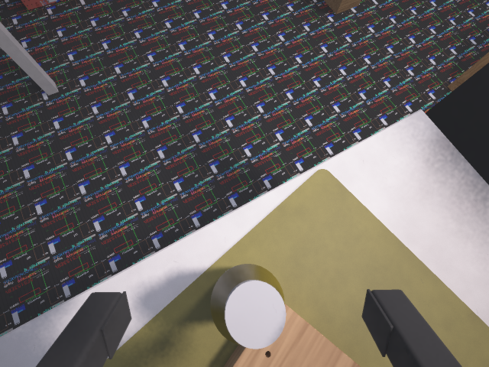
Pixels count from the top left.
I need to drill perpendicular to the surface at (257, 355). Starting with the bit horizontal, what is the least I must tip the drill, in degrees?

90

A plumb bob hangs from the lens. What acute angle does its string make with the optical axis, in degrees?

20

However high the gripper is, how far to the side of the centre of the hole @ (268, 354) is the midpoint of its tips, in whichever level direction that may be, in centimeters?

6

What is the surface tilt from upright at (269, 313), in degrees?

90

